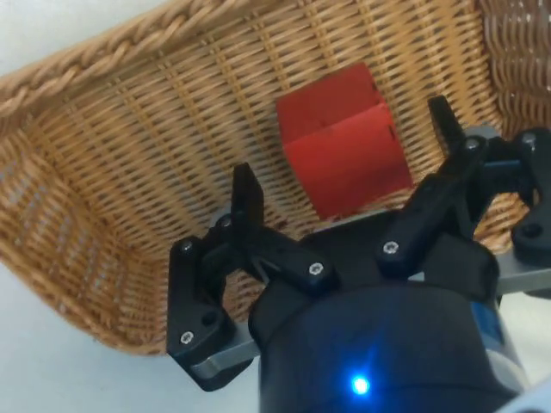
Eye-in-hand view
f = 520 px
**Which is at less depth: the wicker seen at x=130, y=154 or the cube seen at x=343, y=138?**
cube

**What's the actual width across the cube seen at x=343, y=138? [metres] Just the number.**
0.048

**How much distance lies between the cube seen at x=343, y=138 and the wicker seen at x=130, y=154, point to point? [metres] Just the number.**
0.127

